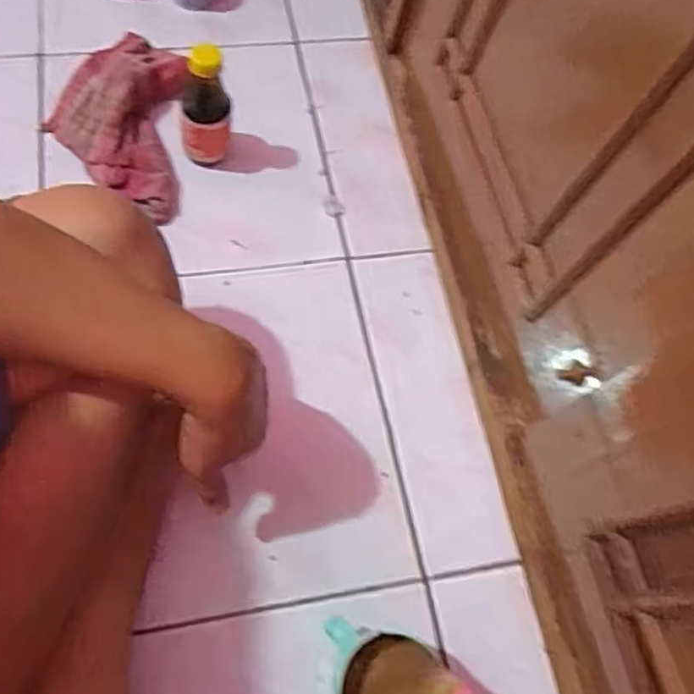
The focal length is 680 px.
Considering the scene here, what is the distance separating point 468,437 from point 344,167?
323 mm

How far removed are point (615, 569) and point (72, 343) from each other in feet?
1.249

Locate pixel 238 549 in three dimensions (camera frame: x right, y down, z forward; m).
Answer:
(-0.092, 0.165, 0.582)

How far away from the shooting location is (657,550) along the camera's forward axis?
0.446 m

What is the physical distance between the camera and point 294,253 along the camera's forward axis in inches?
27.29

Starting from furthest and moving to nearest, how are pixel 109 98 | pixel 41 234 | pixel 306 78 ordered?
pixel 306 78 > pixel 109 98 > pixel 41 234

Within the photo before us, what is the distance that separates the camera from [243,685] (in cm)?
55.1

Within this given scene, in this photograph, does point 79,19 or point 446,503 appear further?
point 79,19

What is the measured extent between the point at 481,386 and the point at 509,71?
1.300ft

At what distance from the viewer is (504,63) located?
2.590 feet

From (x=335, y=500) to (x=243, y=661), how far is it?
14.2cm

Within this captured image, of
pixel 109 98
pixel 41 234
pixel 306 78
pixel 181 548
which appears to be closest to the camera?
pixel 41 234

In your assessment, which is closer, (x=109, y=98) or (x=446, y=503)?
(x=446, y=503)

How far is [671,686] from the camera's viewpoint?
46.8cm

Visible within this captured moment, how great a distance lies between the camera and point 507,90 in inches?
32.32

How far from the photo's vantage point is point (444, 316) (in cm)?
70.6

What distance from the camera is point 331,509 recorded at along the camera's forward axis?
0.610m

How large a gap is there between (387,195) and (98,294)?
1.393 ft

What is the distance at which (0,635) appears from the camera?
1.393ft

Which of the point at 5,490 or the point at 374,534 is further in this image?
the point at 374,534

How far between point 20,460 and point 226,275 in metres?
0.299

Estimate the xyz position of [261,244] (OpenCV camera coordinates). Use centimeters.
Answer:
(-8.9, -10.8, 69.2)

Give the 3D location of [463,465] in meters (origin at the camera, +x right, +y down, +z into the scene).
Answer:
(0.101, 0.101, 0.637)
